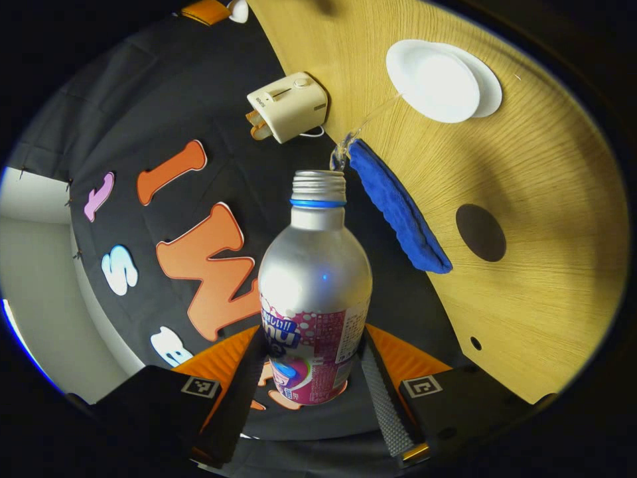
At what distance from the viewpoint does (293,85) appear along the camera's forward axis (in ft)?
1.117

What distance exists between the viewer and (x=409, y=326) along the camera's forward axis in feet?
1.629

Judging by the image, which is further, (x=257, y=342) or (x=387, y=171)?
(x=387, y=171)

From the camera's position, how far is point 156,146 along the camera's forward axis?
1.641ft

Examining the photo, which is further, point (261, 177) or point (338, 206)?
point (261, 177)

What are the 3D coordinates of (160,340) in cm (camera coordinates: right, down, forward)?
(-58.0, 43.1, 53.7)

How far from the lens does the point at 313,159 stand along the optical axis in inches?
22.76

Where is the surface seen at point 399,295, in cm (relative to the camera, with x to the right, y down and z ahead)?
(21.5, 16.6, 51.2)

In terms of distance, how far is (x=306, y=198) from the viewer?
95 mm

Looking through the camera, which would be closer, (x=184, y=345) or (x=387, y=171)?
(x=387, y=171)

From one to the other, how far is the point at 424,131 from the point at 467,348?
64.2 cm

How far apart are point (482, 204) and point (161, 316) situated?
2.864ft

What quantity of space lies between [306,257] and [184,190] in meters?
0.647

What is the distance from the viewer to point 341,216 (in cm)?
10.1

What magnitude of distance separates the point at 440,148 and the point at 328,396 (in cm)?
31.4

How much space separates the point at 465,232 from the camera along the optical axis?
26.8 centimetres

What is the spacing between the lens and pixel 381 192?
42.6 cm
